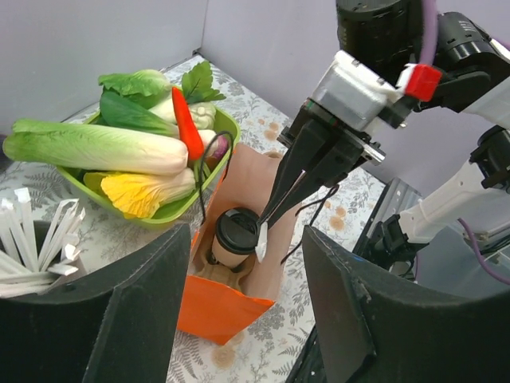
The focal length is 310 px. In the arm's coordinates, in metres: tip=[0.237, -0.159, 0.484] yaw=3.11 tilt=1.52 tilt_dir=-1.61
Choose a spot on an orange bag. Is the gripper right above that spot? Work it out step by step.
Orange bag: pixel (217, 310)
Going straight down, the gripper lands at: (172, 368)
Gap right in the picture ≈ 0.036 m
Gap up in the picture ≈ 0.044 m
Picture right, in the arm's axes = (cos(yaw), sin(yaw)) = (cos(3.11), sin(3.11)) = (-1.000, 0.032)
Picture up, in the arm's axes = (-sin(yaw), cos(yaw)) = (-0.032, -1.000)
Move = gap right · picture right + gap up · picture up = 0.036 · (-1.000, 0.032) + 0.044 · (-0.032, -1.000) = (-0.037, -0.043) m
New position = tip + move = (0.237, -0.159) + (-0.037, -0.043) = (0.200, -0.202) m
Length of the move = √((-0.037)² + (-0.043)²) = 0.057 m
Lined up (within 0.02 m)? 0.057 ≥ 0.02, so no
